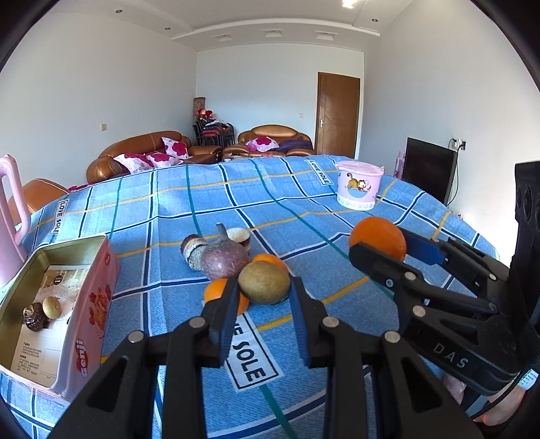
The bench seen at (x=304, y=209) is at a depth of 346 millimeters.
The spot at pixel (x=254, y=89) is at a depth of 3481 millimeters.
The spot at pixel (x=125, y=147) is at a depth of 2015 millimeters.
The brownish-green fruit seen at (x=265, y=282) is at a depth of 109 millimeters.
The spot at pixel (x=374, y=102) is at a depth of 2872 millimeters.
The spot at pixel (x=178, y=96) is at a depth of 3083 millimeters.
